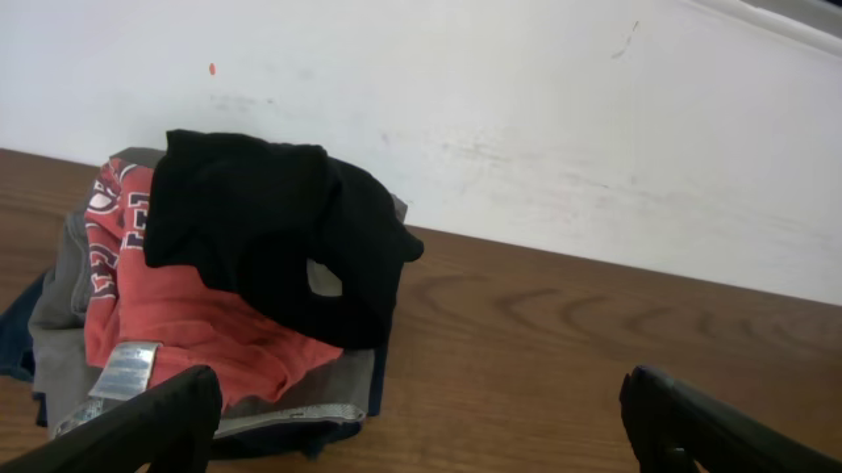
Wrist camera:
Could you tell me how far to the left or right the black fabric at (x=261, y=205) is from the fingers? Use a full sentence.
To be in line with the black fabric at (x=261, y=205), the fingertips should slide 4.0 inches to the left.

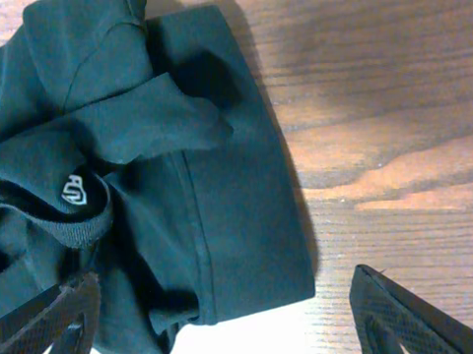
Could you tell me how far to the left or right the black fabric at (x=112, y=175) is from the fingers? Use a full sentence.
To be in line with the black fabric at (x=112, y=175), the fingertips should slide 2.7 inches to the left.

